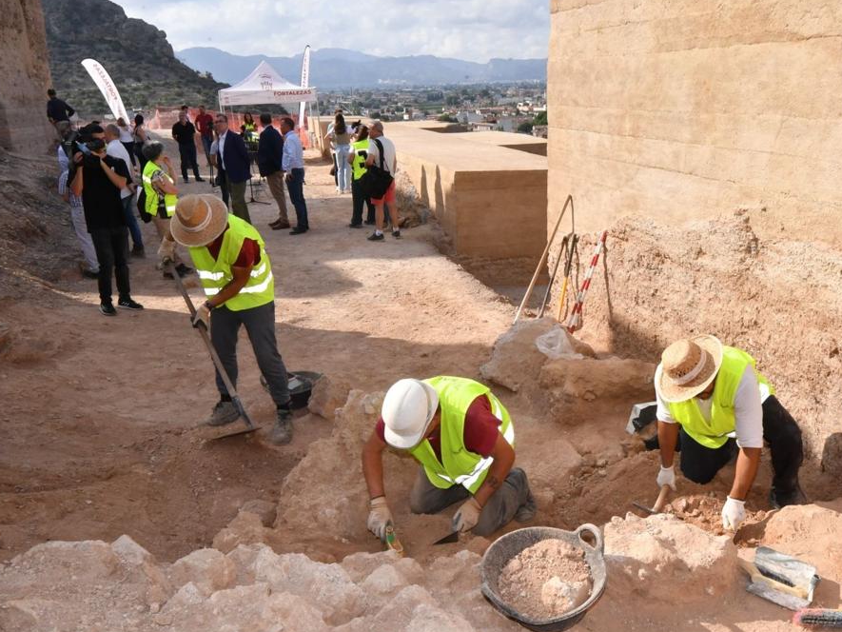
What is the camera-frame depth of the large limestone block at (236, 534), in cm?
373.6
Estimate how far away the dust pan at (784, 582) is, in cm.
296.9
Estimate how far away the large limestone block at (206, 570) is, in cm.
277.1
